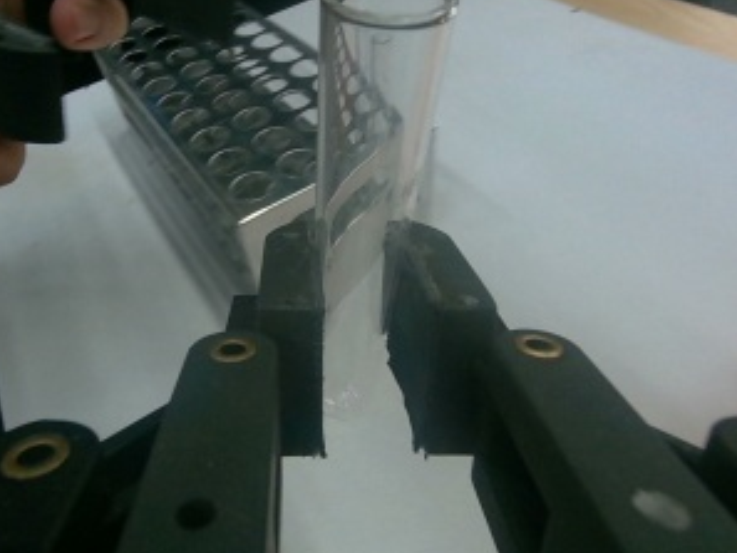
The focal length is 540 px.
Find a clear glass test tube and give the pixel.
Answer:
(373,97)

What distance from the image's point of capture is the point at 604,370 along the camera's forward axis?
0.798 feet

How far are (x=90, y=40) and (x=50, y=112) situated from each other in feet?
0.266

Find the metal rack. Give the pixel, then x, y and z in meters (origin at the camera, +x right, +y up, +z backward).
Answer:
[224, 135], at (-0.070, 0.068, -0.254)

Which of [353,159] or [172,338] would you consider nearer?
[353,159]

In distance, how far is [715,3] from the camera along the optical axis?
1.452 meters

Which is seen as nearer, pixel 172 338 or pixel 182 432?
pixel 182 432

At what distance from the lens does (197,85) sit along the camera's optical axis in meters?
0.287

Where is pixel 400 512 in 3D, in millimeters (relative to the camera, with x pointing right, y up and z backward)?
(12, -90, -209)

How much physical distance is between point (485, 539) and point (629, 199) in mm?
203

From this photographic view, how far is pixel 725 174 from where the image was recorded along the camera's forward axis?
1.044 feet

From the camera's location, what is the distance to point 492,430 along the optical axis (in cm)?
7.7

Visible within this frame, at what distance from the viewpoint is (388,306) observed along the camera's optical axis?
9.2cm

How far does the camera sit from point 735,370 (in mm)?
240

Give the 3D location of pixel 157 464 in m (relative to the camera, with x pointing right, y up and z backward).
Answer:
(-0.021, -0.019, -0.051)

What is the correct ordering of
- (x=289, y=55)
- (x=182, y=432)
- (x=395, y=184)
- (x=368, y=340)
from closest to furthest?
(x=182, y=432)
(x=395, y=184)
(x=368, y=340)
(x=289, y=55)

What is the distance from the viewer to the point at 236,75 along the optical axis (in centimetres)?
29.0

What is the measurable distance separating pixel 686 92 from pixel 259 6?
0.400 metres

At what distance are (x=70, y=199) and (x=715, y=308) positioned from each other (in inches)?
14.87
